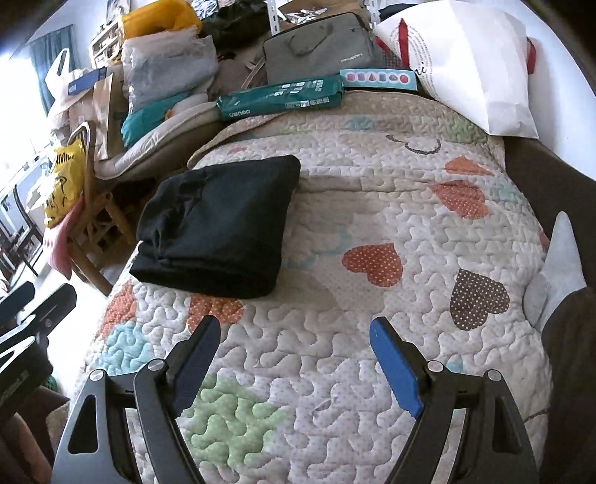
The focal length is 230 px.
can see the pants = 1
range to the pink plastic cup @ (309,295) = no pink plastic cup in view
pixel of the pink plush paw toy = no pink plush paw toy visible
